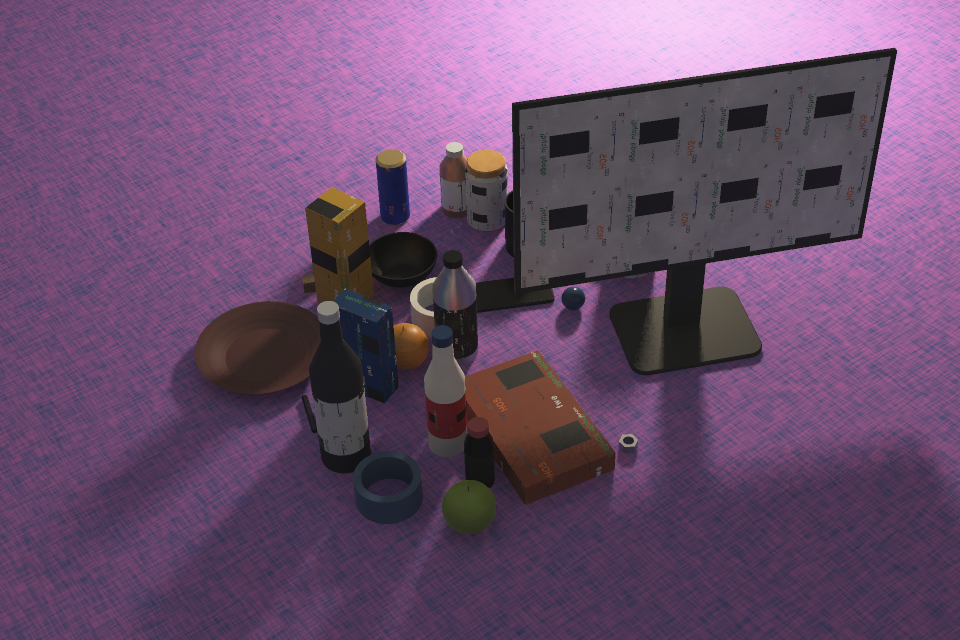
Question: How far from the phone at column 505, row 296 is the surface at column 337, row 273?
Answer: 0.29 metres

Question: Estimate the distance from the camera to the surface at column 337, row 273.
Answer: 2.48 metres

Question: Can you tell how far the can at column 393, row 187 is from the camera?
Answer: 2.65 metres

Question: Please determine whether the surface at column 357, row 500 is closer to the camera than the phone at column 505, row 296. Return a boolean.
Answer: true

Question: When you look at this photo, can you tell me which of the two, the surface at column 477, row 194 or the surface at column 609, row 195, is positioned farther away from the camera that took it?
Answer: the surface at column 477, row 194

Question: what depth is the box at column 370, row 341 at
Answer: 2.31 metres

